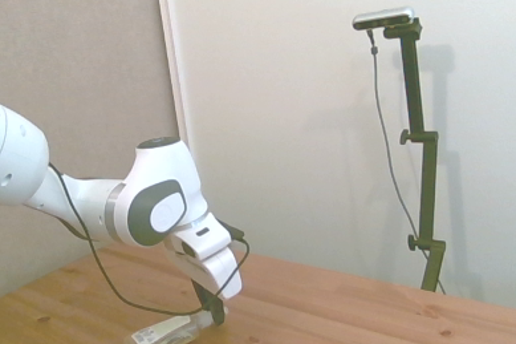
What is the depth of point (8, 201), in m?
0.587
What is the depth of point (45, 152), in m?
0.595
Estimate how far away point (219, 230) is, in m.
0.813
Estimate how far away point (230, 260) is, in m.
0.803
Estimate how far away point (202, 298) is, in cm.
91.9
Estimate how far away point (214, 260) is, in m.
0.795
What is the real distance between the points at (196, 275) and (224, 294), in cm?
8.1
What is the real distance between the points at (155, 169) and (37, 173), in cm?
20.8
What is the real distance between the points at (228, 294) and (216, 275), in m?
0.038
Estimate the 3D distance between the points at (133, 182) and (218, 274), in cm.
18.9
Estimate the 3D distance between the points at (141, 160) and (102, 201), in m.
0.081
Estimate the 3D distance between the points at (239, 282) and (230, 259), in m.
0.040
